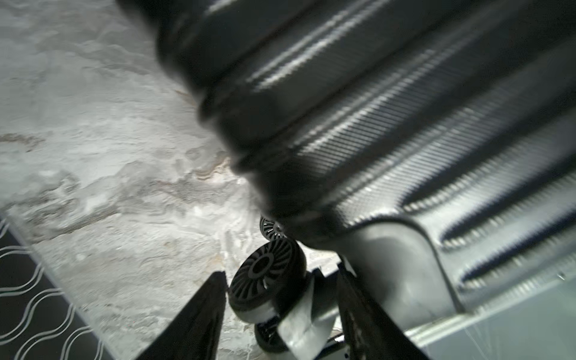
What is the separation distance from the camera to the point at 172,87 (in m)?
0.248

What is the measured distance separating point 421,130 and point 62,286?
0.469m

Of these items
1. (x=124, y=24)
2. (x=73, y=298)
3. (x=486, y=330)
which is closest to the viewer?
(x=124, y=24)

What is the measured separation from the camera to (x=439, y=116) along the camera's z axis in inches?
2.71

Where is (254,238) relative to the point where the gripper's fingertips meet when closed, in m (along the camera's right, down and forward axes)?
(-0.045, 0.040, 0.204)

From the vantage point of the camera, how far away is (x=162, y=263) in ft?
0.977

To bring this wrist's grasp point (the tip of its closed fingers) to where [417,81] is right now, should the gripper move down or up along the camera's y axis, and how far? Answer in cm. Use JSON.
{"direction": "up", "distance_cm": 7.9}

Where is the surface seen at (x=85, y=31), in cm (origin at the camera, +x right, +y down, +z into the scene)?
(-22.8, -15.1, 22.9)

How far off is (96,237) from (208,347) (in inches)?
12.70

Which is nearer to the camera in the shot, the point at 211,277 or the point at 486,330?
the point at 211,277

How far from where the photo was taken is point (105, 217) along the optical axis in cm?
27.7

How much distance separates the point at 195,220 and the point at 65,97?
0.677 ft

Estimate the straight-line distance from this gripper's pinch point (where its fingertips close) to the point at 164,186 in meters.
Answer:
0.245

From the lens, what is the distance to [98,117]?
0.818 feet

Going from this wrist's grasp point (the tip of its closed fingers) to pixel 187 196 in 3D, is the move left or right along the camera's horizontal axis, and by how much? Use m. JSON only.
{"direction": "left", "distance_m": 0.134}

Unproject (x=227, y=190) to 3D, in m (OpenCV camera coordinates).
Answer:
(-0.081, 0.023, 0.281)

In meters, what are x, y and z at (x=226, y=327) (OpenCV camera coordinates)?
(-0.096, 0.236, 0.329)

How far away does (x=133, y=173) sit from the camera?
26.7 centimetres

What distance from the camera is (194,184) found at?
0.276 meters

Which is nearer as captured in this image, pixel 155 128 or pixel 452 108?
pixel 452 108

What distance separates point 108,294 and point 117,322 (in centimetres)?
4.9

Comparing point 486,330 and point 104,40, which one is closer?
point 104,40

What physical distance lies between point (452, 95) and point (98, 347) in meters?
0.529

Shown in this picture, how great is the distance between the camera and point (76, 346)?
0.325 metres

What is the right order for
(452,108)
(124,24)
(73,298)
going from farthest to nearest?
1. (73,298)
2. (124,24)
3. (452,108)

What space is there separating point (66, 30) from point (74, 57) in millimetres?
27

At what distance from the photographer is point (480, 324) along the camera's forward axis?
35.9 cm
